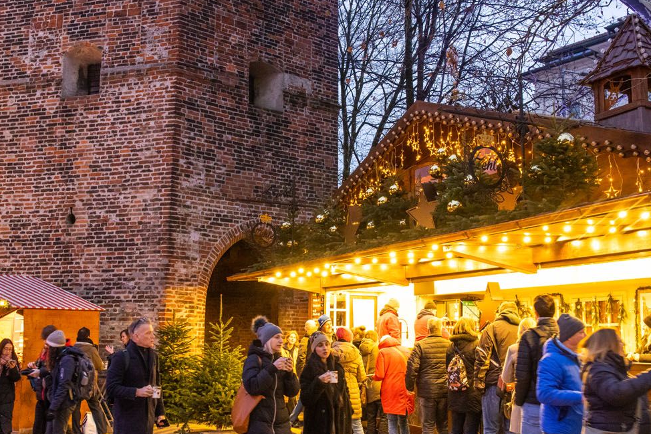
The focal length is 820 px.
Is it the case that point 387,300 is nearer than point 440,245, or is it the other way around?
point 440,245

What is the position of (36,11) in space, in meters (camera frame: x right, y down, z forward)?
(-5.87, -4.16, 16.72)

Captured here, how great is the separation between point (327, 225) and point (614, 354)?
964 cm

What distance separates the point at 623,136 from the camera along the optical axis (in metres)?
9.75

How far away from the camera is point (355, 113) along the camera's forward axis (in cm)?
2406

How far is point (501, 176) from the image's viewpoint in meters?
10.8

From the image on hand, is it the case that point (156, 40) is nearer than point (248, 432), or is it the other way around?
point (248, 432)

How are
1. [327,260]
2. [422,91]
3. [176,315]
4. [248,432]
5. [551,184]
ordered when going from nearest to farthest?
[248,432] < [551,184] < [327,260] < [176,315] < [422,91]

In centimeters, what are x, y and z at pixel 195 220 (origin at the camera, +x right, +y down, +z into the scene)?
(-249, 6, 1569)

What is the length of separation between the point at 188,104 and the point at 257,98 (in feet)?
7.31

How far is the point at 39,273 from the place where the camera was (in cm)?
1598

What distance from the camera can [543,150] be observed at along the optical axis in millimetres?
9474

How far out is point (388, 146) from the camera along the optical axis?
14.8 meters

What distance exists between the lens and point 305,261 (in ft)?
42.4

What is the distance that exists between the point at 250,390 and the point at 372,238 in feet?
22.1

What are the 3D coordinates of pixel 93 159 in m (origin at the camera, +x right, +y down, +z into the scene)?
(-4.50, -1.11, 15.89)

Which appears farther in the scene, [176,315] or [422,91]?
[422,91]

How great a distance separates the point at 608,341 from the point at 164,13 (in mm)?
12601

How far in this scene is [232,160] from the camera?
16440 mm

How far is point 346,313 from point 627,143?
21.9 feet

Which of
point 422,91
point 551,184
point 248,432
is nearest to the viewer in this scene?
point 248,432

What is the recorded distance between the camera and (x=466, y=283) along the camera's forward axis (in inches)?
488

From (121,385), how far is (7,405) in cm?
512
